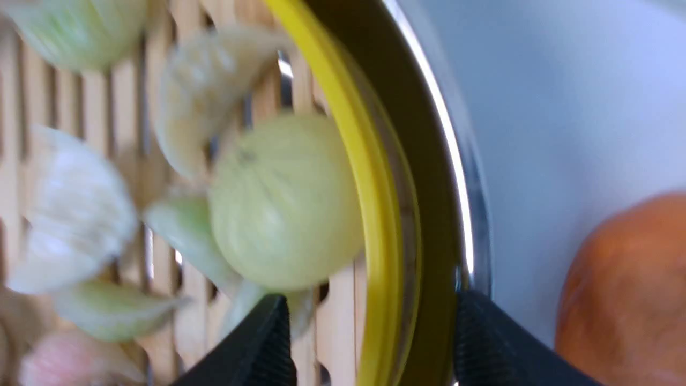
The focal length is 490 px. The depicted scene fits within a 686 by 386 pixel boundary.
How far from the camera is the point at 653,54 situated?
182mm

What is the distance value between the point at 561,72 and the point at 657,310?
9.2 cm

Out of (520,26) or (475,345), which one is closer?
(475,345)

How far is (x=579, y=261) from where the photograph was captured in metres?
0.184

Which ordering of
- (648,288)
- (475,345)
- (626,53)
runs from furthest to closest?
1. (626,53)
2. (648,288)
3. (475,345)

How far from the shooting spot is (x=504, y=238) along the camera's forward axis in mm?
193

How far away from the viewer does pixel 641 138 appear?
0.184 meters

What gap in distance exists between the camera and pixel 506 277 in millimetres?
193

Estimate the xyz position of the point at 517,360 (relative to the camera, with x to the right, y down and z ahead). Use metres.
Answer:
(0.028, 0.027, 0.083)

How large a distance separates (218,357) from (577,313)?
0.138 m

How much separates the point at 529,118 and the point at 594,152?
2.7 centimetres

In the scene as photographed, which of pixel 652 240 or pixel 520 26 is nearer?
pixel 652 240

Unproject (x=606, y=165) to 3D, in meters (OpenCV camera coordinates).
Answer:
(0.097, -0.014, 0.186)

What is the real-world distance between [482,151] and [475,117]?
1.4 cm

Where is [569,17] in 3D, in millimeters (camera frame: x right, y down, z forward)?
(82, -70, 185)

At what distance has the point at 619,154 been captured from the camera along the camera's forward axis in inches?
7.31

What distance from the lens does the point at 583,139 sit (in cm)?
18.7

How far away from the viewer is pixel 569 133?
0.616 feet

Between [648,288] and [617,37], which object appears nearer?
[648,288]

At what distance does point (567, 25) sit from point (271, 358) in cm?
16.3

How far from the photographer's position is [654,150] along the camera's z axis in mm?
184

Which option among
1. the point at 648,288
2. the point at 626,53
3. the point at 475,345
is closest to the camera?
the point at 475,345

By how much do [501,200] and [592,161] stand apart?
0.037 metres
